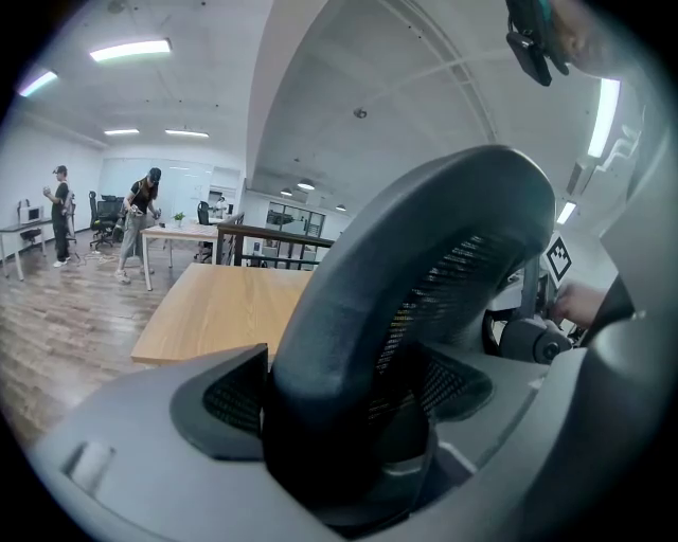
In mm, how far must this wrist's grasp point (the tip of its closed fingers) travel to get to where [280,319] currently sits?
574

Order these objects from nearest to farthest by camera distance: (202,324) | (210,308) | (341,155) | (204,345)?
(204,345), (202,324), (210,308), (341,155)

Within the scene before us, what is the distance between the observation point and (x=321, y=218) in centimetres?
778.6

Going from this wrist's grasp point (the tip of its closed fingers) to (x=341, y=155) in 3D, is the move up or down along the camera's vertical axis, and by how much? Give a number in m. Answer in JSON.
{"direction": "up", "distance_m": 3.536}

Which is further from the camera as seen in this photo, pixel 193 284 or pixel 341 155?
pixel 341 155

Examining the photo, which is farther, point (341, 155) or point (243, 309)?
point (341, 155)

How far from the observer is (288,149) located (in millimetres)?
4320

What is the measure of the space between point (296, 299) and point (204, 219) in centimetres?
285.4

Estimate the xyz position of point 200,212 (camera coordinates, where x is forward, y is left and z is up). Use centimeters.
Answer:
(226.4, 250.1, 103.7)

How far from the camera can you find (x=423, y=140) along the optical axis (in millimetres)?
2631

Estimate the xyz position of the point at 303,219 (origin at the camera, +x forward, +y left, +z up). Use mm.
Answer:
(7556, 1742, 2454)

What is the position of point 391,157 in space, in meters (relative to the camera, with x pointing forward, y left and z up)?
(3.723, -1.435, 3.077)

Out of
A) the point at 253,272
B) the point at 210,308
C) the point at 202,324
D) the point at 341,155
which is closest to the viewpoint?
the point at 202,324

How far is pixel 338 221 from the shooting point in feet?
26.32

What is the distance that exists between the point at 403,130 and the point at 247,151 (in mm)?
3064

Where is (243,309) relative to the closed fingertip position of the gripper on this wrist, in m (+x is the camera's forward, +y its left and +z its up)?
(0.481, 0.403, -0.113)

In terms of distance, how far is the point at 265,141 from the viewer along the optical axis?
387.9 cm

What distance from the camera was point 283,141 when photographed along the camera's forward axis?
151.28 inches

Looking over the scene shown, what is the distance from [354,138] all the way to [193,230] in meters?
3.95

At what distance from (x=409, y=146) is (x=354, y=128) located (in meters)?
1.35

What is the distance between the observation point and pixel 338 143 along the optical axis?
364.5cm

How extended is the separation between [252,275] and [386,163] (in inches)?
193.44

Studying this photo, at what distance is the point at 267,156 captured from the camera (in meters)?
4.85

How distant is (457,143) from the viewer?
2268mm

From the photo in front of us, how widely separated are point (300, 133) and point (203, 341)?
16.138 ft
